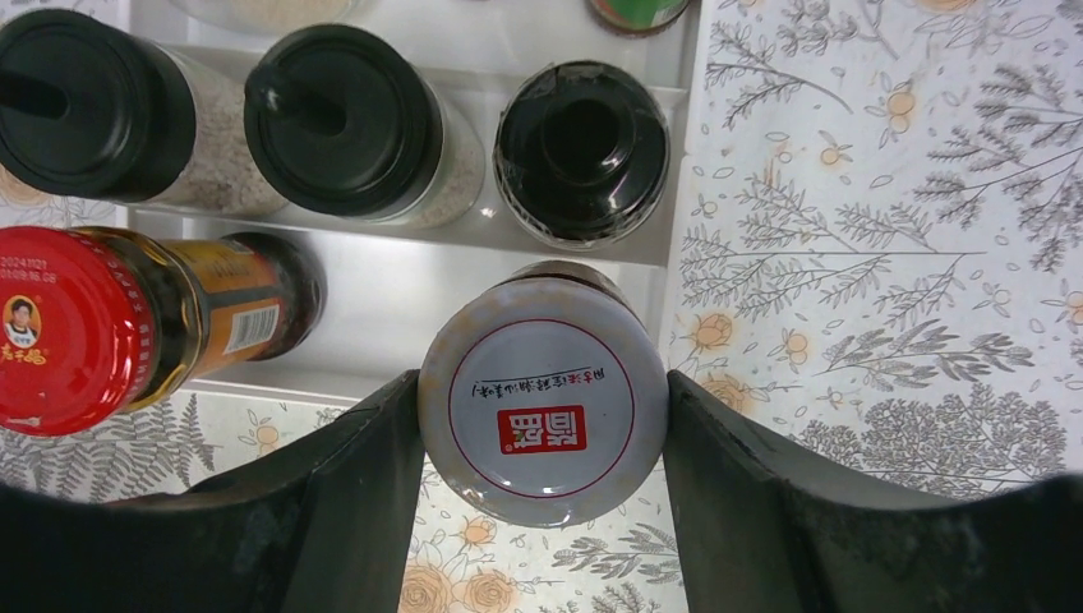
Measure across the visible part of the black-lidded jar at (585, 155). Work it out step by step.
True size ≈ 5.5 cm
Edge pixels: (497, 138), (666, 172)
Size in pixels = √((666 - 497)² + (172 - 138)²) = 172 px
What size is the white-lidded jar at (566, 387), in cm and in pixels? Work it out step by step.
True size ≈ 6.0 cm
Edge pixels: (441, 473), (647, 333)
Size in pixels = √((647 - 441)² + (473 - 333)²) = 249 px
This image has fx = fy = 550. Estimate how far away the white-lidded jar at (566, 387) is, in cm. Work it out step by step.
Depth = focal length · true size / size in pixels = 550 · 6.0 / 249 = 13.3 cm
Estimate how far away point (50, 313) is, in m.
0.164
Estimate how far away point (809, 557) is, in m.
0.062
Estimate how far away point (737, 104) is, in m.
0.279
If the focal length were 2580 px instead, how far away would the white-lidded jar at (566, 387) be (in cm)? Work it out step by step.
Depth = focal length · true size / size in pixels = 2580 · 6.0 / 249 = 62.2 cm
